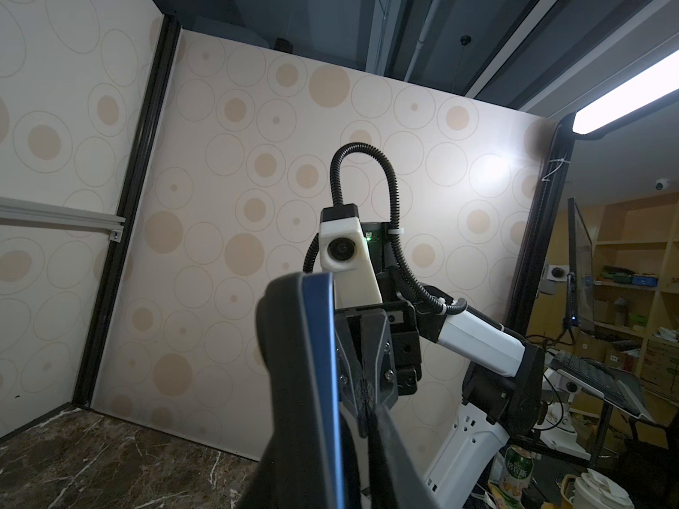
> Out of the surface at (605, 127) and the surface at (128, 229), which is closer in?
surface at (605, 127)
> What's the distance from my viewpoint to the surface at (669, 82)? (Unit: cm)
47.0
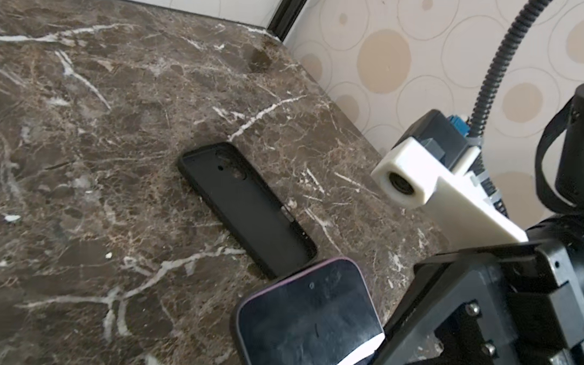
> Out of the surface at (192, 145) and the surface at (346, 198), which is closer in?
surface at (192, 145)
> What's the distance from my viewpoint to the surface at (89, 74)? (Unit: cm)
35.9
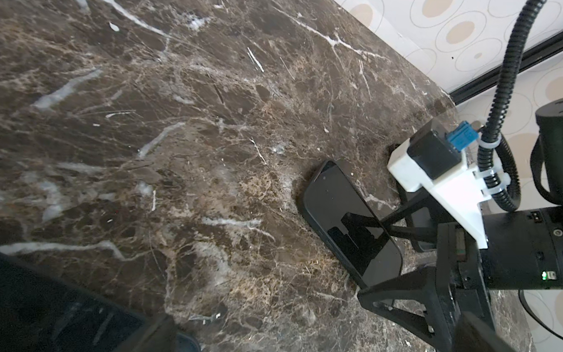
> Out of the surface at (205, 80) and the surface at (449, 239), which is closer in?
surface at (449, 239)
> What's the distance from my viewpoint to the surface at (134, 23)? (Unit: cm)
21.8
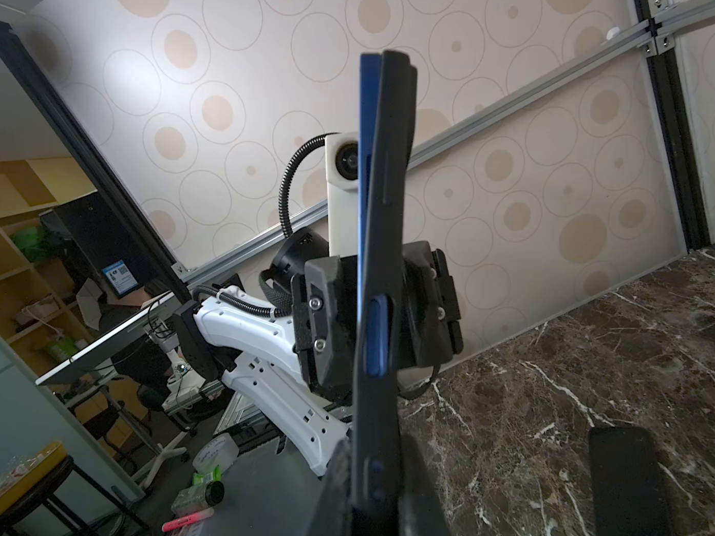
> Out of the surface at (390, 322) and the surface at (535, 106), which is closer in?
surface at (390, 322)
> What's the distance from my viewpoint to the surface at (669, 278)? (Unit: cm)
63.7
